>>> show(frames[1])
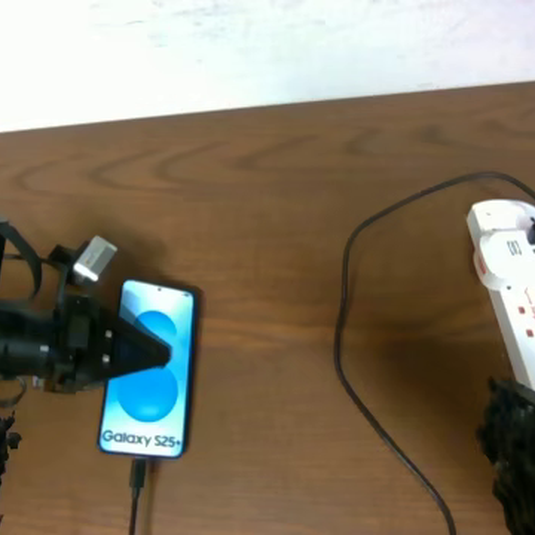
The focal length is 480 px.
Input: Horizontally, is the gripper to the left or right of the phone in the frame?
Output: right
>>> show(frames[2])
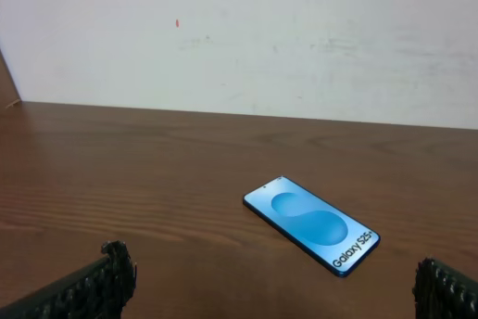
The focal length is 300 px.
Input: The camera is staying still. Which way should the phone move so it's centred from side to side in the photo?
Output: left
